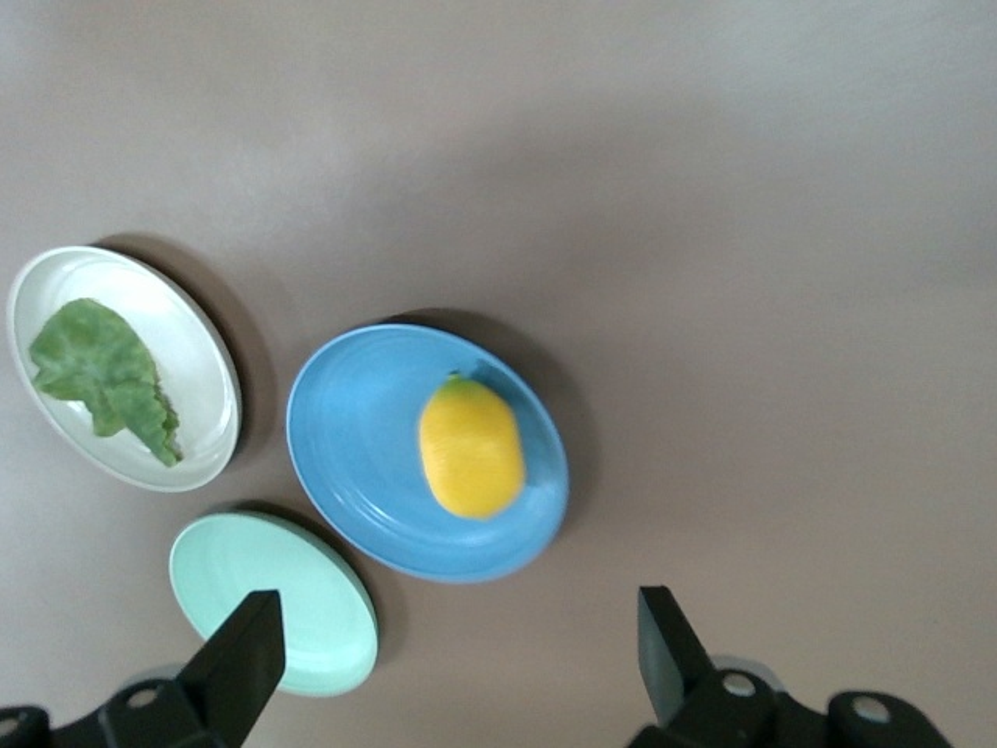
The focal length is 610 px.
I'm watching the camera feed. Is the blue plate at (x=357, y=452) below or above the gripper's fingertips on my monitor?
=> above
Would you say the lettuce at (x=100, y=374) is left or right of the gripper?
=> left
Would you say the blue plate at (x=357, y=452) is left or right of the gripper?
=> left
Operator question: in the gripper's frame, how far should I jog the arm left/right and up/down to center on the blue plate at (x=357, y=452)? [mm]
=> 91 to the left, 26 down
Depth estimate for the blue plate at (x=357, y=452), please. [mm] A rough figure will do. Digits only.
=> 433
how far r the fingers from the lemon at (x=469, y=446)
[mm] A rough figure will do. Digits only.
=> 173
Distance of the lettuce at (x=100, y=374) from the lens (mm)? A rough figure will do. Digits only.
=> 456
